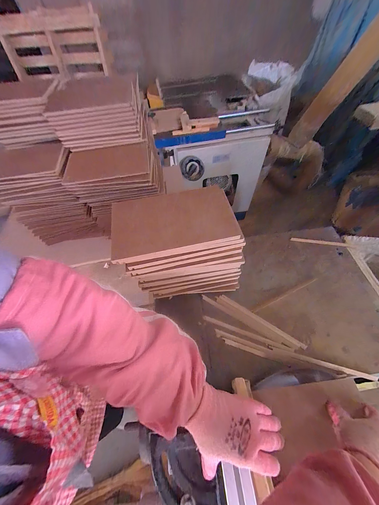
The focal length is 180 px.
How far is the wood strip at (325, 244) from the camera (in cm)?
51.2
